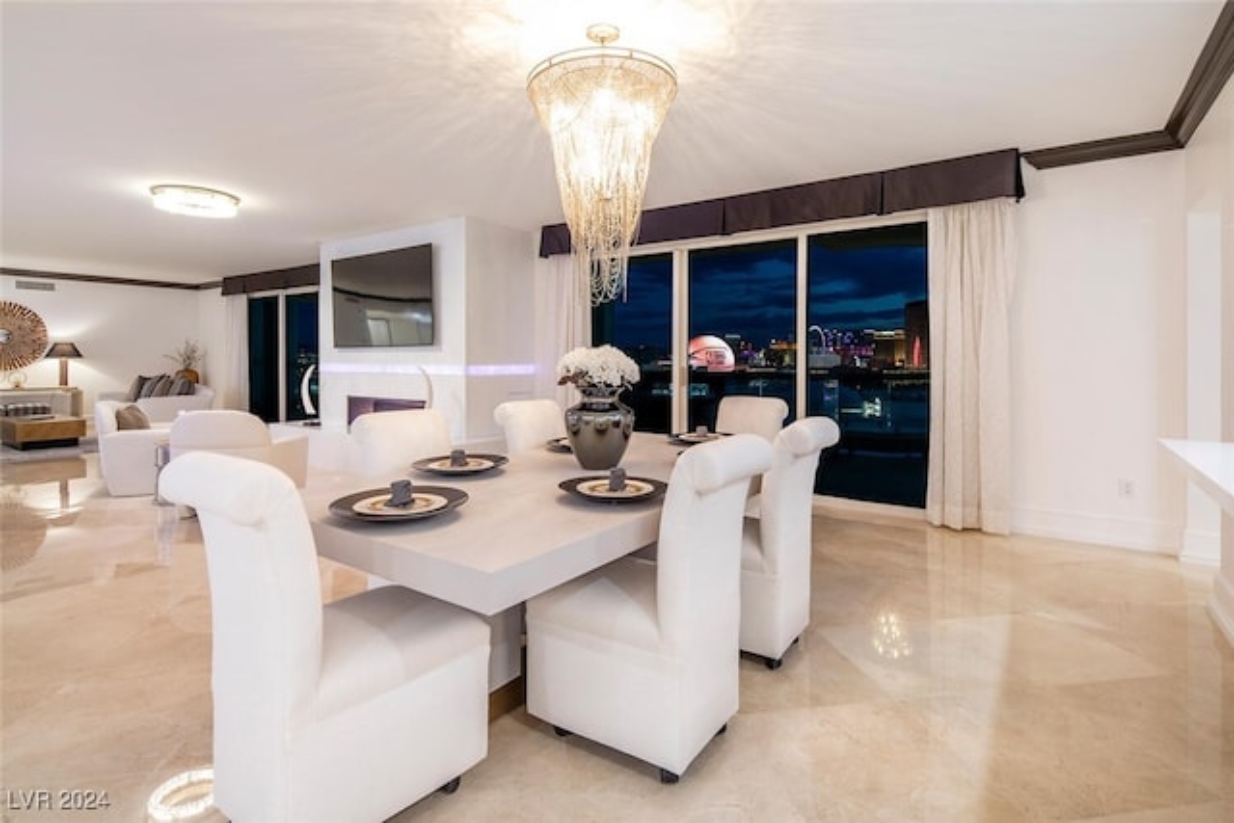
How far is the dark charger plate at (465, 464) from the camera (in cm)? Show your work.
Edge pixels: (411, 464), (506, 464)
Actual span ≈ 36.5 cm
Apparent span = 506 - 411 = 95 px
Focal length ≈ 640 px
Depth = focal length · actual span / apparent span = 640 · 36.5 / 95 = 245.9 cm
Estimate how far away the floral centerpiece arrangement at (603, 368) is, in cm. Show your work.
Edge pixels: (558, 362), (639, 368)
Actual span ≈ 32.0 cm
Apparent span = √((639 - 558)² + (368 - 362)²) = 81 px
Depth = focal length · actual span / apparent span = 640 · 32.0 / 81 = 252.8 cm
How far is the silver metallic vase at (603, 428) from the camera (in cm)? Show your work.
Edge pixels: (597, 386), (597, 471)
Actual span ≈ 33.0 cm
Apparent span = 471 - 386 = 85 px
Depth = focal length · actual span / apparent span = 640 · 33.0 / 85 = 248.5 cm
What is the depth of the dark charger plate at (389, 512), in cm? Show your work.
Edge pixels: (329, 510), (468, 498)
Actual span ≈ 39.1 cm
Apparent span = √((468 - 329)² + (510 - 498)²) = 140 px
Depth = focal length · actual span / apparent span = 640 · 39.1 / 140 = 178.7 cm
